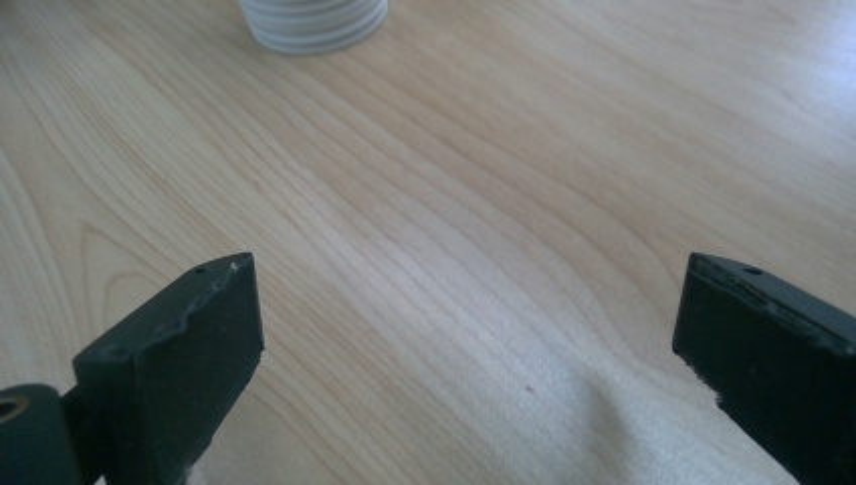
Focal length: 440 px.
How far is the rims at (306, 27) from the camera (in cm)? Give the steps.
Real size ≈ 6.2 cm
Endpoints: (249, 27), (378, 27)
Size in pixels = 378 − 249 = 129 px
Distance from the camera = focal length × real size ÷ size in pixels = 440 × 6.2 ÷ 129 = 21.1 cm
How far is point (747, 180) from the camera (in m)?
0.156
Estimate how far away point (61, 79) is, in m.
0.217
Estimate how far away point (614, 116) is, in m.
0.177
